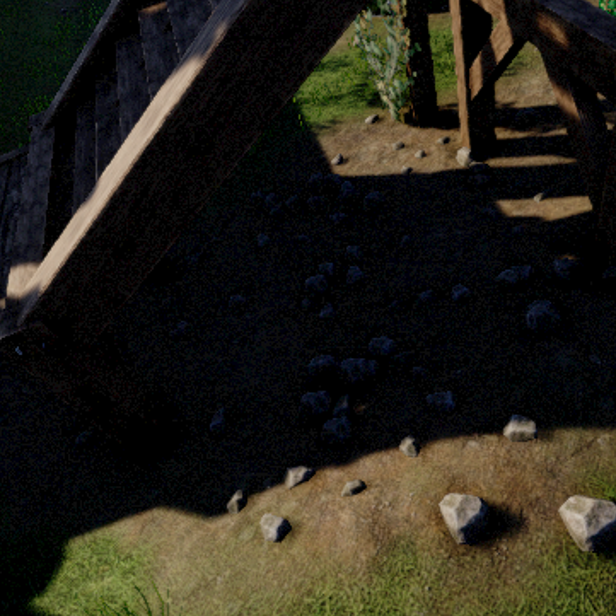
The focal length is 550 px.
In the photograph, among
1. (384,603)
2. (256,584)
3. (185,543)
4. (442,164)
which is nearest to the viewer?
(384,603)

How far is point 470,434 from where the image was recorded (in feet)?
12.7

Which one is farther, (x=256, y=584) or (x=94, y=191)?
(x=94, y=191)

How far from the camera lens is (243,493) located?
4.12 m

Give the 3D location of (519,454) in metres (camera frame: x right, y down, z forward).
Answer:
(1.48, 1.03, 3.62)

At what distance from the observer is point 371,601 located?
3.13m

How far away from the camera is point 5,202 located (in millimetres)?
5718

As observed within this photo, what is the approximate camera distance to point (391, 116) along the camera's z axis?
9274 mm

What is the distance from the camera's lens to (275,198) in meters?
8.61

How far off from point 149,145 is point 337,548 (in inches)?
108

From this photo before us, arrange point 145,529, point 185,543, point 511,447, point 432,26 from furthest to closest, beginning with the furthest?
point 432,26 → point 145,529 → point 185,543 → point 511,447

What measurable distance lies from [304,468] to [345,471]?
322mm

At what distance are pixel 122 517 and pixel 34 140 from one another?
4.00 m

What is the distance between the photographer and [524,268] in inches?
219

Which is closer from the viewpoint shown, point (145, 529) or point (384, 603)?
point (384, 603)

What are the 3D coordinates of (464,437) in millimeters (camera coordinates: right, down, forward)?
(1163, 963, 3864)

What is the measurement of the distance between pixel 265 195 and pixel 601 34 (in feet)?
17.8

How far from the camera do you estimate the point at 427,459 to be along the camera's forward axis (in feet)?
12.5

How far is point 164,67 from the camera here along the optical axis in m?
4.51

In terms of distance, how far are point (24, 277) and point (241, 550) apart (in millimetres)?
2678

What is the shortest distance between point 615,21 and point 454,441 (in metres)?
3.57

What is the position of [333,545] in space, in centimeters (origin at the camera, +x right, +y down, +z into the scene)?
(18, 157, 346)
